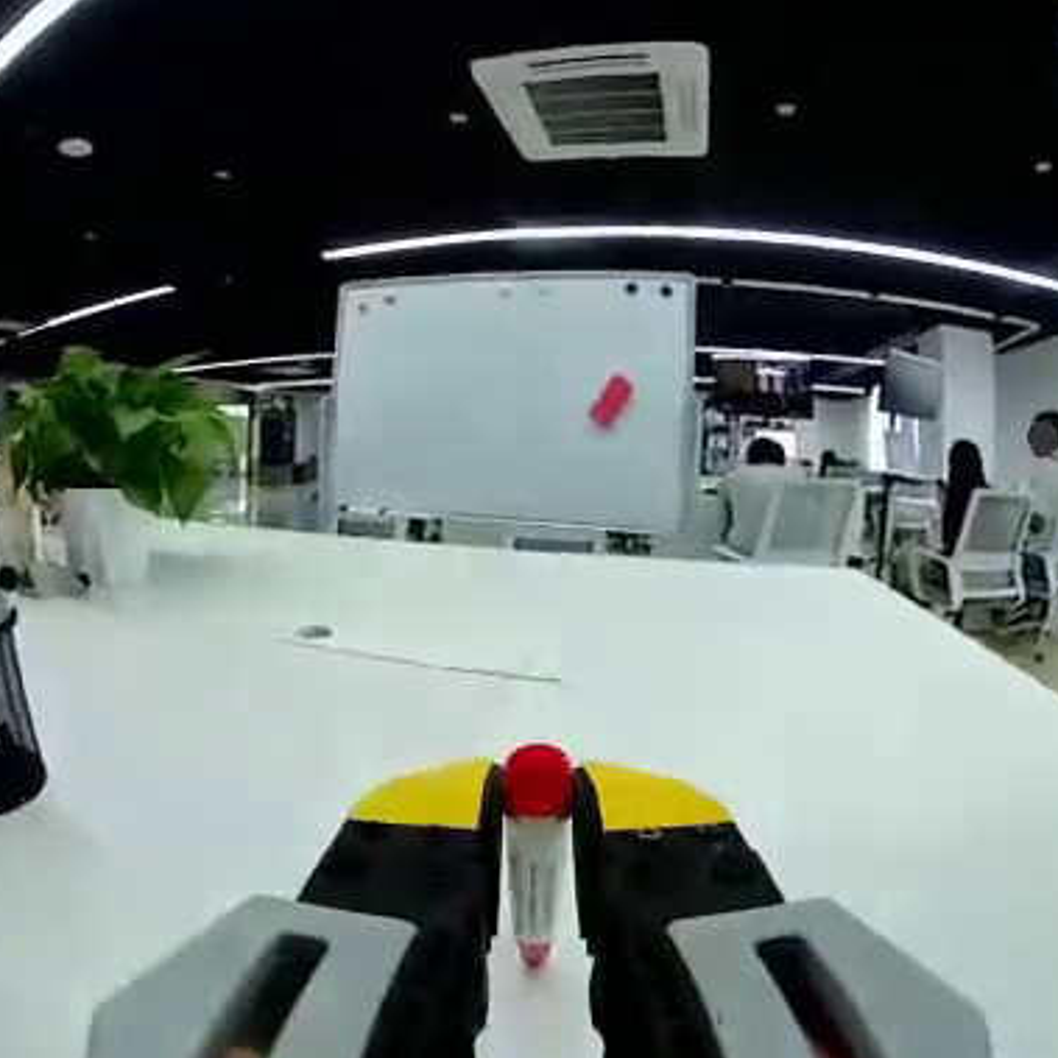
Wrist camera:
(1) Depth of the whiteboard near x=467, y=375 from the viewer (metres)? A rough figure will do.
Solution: About 1.42 m.
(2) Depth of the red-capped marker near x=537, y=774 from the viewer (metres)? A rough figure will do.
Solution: About 0.11 m.
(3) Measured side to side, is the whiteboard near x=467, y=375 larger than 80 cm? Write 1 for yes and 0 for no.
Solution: 0
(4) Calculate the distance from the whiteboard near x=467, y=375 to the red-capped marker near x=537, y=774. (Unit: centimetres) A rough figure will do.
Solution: 136 cm
